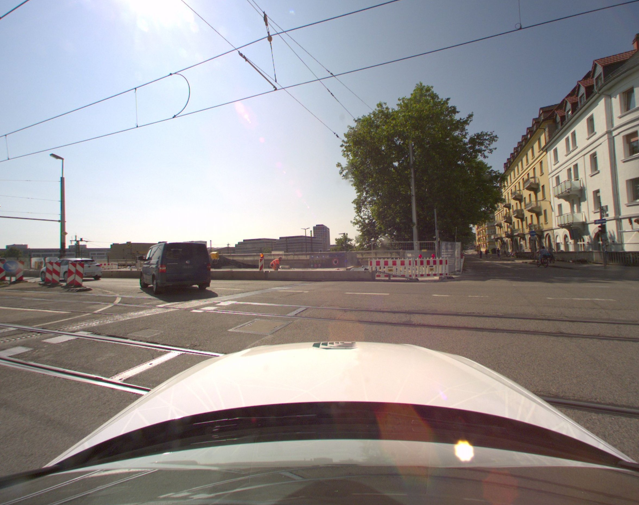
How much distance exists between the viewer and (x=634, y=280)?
10504 millimetres

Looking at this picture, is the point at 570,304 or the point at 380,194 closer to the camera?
the point at 570,304

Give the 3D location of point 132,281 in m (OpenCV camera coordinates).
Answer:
(-10.99, 1.69, 16.16)

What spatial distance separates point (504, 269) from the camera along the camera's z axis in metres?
18.4

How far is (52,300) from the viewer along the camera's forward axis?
370 inches

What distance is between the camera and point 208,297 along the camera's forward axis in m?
9.25

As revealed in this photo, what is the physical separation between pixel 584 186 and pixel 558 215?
25.9 ft

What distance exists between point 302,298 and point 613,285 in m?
11.0

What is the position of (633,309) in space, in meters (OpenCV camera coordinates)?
(6.82, 1.22, 5.46)

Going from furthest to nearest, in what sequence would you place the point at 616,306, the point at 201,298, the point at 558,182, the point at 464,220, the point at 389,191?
the point at 558,182
the point at 464,220
the point at 389,191
the point at 201,298
the point at 616,306

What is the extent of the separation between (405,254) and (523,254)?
32.6 meters

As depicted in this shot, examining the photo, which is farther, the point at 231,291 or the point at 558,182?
the point at 558,182

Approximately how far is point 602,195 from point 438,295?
26.0 meters

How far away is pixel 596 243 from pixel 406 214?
17.6 meters

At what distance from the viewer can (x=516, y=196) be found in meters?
47.0

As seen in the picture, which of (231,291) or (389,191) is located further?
(389,191)

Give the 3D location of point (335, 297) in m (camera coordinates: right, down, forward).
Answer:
(0.53, 1.37, 8.21)

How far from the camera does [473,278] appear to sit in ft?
41.8

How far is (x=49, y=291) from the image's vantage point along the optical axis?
1205cm

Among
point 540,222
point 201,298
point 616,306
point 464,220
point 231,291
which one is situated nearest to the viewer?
point 616,306

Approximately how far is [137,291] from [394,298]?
1047 cm

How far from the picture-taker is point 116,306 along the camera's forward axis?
7.98 meters

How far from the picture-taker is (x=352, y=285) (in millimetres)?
11158
